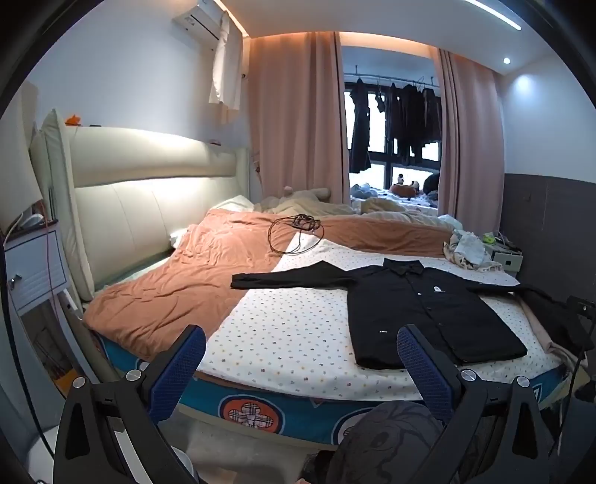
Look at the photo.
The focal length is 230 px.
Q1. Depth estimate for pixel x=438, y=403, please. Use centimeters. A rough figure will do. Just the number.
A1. 7

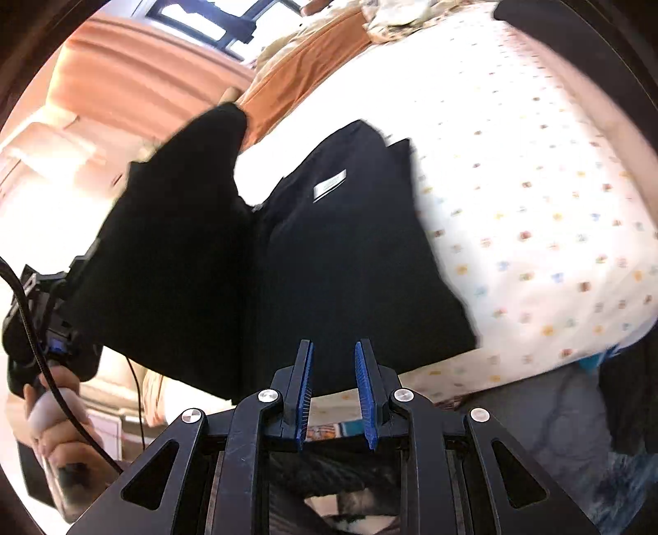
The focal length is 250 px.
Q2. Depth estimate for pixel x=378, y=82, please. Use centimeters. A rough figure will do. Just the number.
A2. 38

